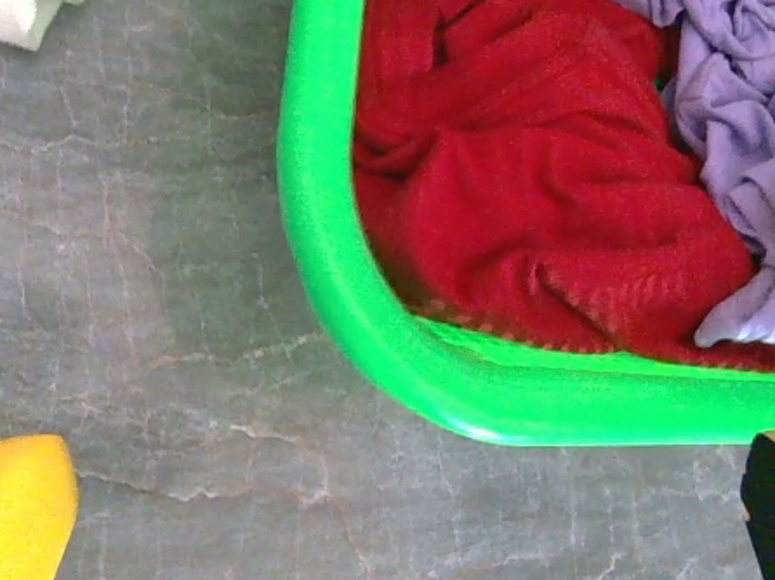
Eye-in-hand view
fingertips → the green basket at [306, 145]: 8 centimetres
L/R of the red shirt at [529, 145] w.r.t. gripper: right
the red shirt at [529, 145] forward offset from fingertips along the approach axis: 15 centimetres
